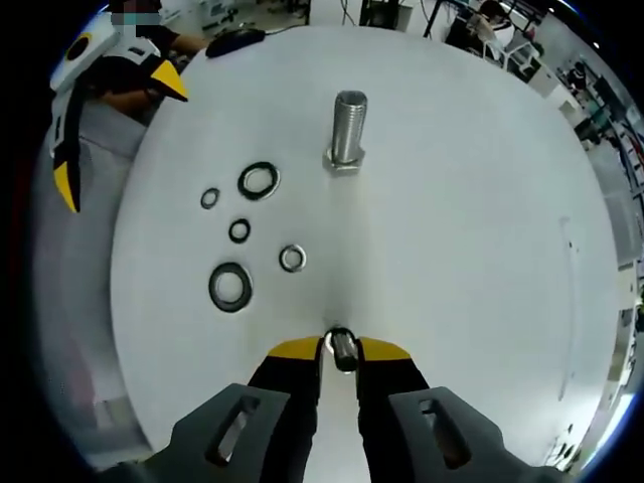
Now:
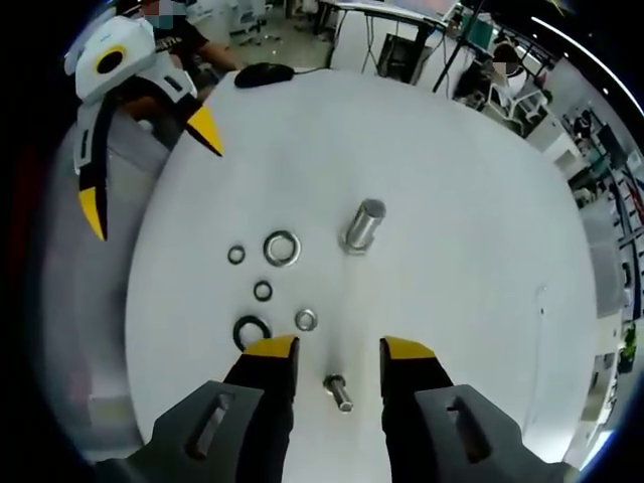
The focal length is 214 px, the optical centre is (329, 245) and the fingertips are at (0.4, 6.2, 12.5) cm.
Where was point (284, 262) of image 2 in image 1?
[262, 194]
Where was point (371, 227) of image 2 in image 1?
[355, 125]
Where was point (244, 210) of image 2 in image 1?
[217, 153]
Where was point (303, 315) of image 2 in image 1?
[289, 252]
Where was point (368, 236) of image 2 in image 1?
[356, 148]
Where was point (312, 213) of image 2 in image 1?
[291, 141]
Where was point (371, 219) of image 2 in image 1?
[352, 109]
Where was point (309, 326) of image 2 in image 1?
[297, 264]
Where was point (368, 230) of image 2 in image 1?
[353, 131]
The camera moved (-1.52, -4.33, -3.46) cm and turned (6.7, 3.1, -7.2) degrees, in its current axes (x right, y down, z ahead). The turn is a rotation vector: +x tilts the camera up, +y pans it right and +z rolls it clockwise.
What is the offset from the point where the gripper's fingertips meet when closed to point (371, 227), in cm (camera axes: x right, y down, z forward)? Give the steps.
In image 1: (355, 125)
Lens distortion: too large to triangulate
Depth by eye ≈ 15.8 cm
Right of the camera = (x - centre x) · depth / focal length = (371 - 329) · 15.8 / 214 = 3.1 cm
Down from the camera = (y - centre y) · depth / focal length = (227 - 245) · 15.8 / 214 = -1.3 cm
Offset = (right, down, depth) - fingertips = (3.1, -1.3, 15.8) - (0.4, 6.2, 12.5) = (2.7, -7.5, 3.3) cm
Would closing now pinch that exact spot? no
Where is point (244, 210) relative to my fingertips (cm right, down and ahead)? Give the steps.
In image 1: (217, 153)
Lens distortion: too large to triangulate
Depth by eye ≈ 20.6 cm
Right of the camera ≈ -8.8 cm
Down from the camera ≈ -3.6 cm
Offset = (right, down, depth) - fingertips = (-8.8, -3.6, 20.6) - (0.4, 6.2, 12.5) = (-9.2, -9.8, 8.1) cm
Would closing now pinch that exact spot? no
